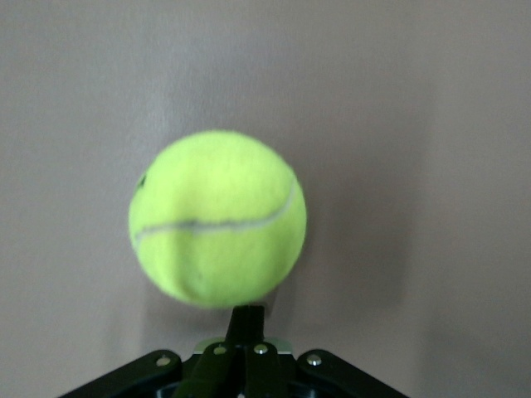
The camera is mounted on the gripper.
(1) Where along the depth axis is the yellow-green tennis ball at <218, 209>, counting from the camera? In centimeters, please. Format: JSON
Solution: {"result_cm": 9.7}
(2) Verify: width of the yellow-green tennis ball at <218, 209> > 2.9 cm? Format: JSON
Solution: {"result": true}
